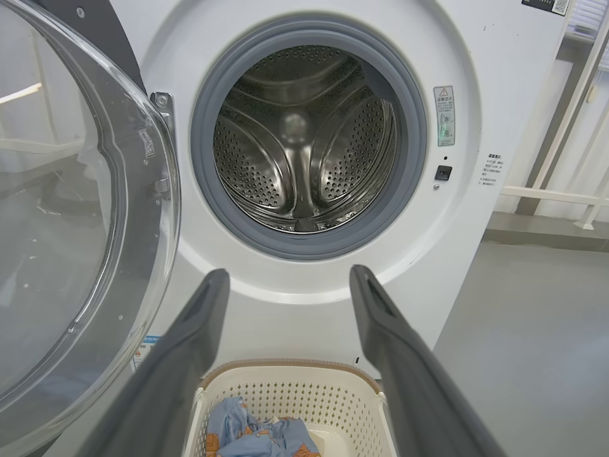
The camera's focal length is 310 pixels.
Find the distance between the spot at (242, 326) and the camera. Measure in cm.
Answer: roughly 53.3 cm
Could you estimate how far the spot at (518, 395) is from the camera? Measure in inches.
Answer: roughly 26.0 in
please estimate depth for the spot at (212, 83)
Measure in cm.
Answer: roughly 36.5 cm
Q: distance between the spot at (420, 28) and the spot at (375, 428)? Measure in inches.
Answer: roughly 21.2 in
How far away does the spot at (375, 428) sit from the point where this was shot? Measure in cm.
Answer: roughly 47.2 cm
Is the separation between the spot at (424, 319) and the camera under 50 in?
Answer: yes
